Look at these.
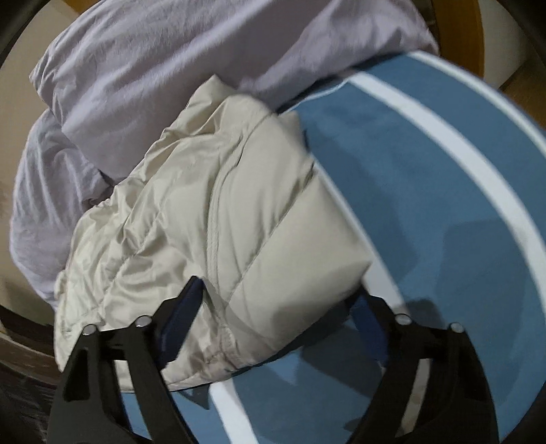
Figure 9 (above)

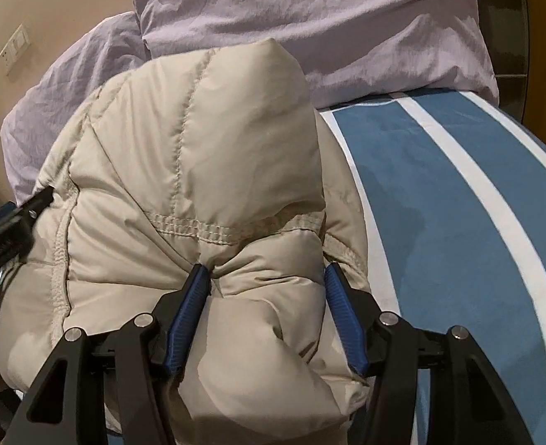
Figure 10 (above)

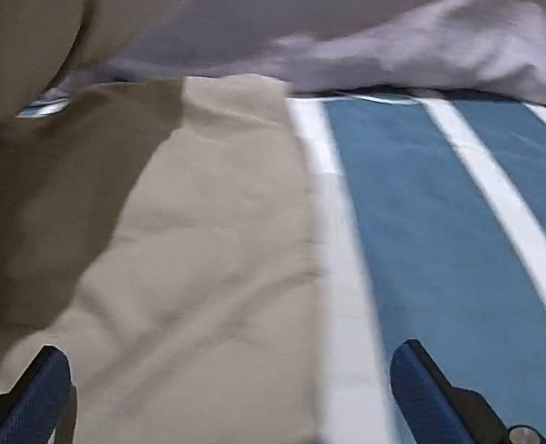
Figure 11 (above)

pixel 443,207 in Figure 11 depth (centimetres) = 28.3
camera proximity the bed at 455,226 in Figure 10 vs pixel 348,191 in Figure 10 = pixel 348,191 in Figure 10
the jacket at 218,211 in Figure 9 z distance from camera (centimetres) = 10.5
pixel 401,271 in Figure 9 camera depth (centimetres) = 11.4
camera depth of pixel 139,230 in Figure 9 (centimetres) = 13.3
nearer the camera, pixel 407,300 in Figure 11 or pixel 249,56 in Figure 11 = pixel 407,300 in Figure 11
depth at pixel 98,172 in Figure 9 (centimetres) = 24.9
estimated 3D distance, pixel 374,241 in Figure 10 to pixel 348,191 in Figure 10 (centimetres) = 6.3
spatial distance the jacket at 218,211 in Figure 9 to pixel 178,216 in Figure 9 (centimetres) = 3.0
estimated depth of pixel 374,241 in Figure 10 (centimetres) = 18.3
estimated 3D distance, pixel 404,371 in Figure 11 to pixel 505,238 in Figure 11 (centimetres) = 19.3
